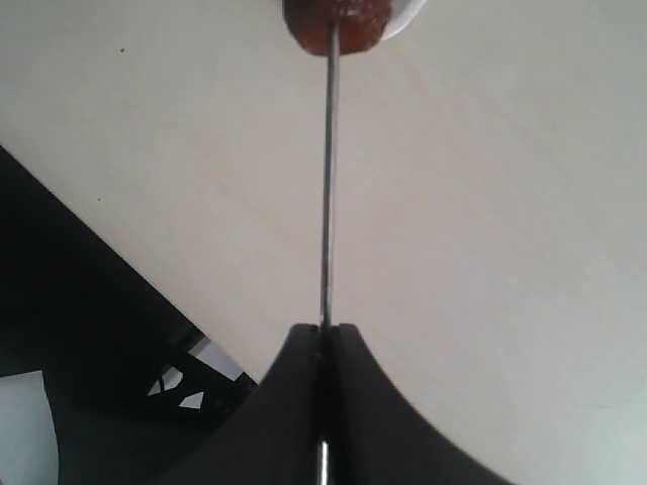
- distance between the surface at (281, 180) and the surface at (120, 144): 9.1 cm.
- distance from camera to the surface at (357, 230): 27.5 cm.
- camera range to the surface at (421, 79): 25.9 cm.
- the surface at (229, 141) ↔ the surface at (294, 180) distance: 4.1 cm.
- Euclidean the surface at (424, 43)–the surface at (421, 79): 1.7 cm.
